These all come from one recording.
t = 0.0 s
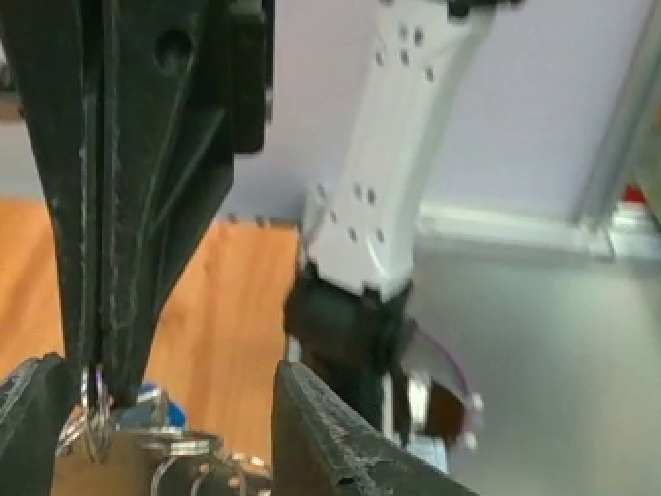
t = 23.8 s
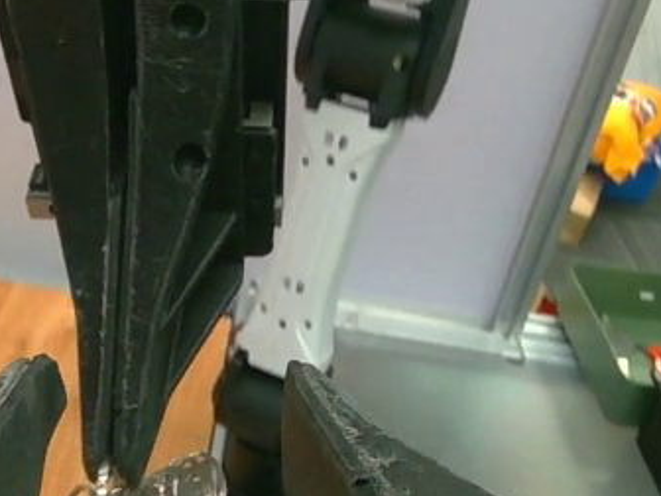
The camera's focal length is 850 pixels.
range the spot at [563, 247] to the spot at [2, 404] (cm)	306.9
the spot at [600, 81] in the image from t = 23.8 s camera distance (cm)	84.6
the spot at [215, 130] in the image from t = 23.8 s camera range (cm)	19.7
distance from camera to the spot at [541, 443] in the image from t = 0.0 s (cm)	70.8
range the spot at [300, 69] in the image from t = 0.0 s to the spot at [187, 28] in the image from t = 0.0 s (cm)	69.4
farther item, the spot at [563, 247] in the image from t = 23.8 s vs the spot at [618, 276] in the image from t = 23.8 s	spot at [563, 247] in the image from t = 23.8 s
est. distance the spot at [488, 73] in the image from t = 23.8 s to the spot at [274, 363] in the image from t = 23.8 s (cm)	39.3
